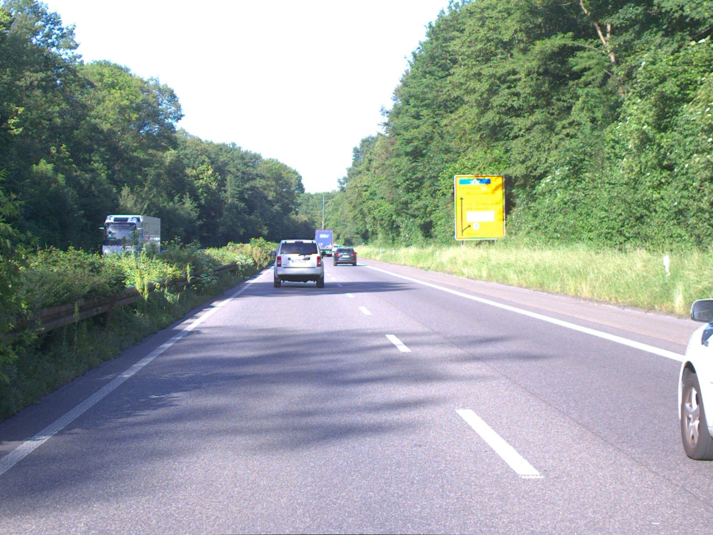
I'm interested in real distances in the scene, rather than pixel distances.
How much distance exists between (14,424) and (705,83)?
126 feet

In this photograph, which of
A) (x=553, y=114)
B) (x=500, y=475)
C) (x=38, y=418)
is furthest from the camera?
(x=553, y=114)

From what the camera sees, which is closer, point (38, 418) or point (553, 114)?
point (38, 418)

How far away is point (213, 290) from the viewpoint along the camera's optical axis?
43.0m

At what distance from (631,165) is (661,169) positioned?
6.88 m

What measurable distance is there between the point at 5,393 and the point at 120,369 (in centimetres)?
560

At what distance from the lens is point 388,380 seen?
56.5 feet

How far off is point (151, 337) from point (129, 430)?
11.4 metres

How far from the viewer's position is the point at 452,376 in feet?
58.8

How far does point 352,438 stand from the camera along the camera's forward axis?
478 inches

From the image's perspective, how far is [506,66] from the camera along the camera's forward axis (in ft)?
262

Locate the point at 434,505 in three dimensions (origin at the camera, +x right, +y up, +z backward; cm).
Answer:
(46, -139, -903)

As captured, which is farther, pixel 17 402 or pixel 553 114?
pixel 553 114

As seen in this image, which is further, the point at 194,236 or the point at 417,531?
the point at 194,236

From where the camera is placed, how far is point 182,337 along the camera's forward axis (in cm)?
2467

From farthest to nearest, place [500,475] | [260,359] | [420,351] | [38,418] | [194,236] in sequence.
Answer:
[194,236] > [420,351] > [260,359] > [38,418] > [500,475]

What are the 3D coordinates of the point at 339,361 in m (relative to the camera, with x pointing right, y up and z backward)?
(-0.22, -1.21, -19.93)

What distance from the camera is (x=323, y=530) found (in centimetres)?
833

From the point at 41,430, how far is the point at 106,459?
1822 millimetres

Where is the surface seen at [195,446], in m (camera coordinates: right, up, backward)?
(-1.22, -1.35, -11.60)

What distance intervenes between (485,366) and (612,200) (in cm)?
4157

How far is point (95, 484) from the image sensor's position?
9777 mm

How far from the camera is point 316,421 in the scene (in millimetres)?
13307
